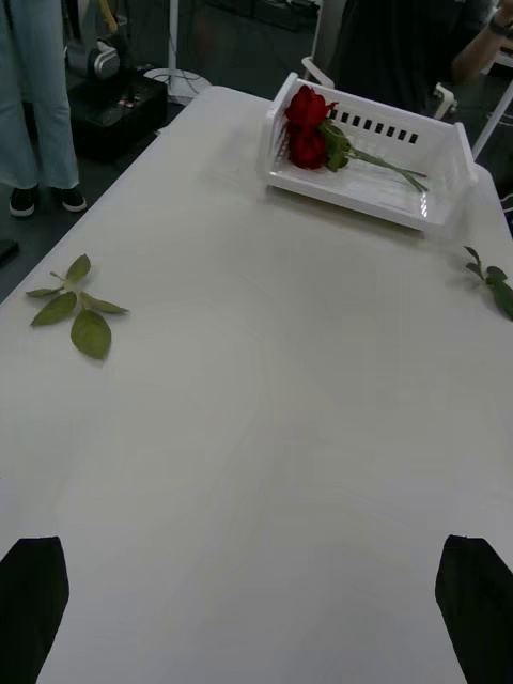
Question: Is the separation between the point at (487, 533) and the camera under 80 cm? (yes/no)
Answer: yes

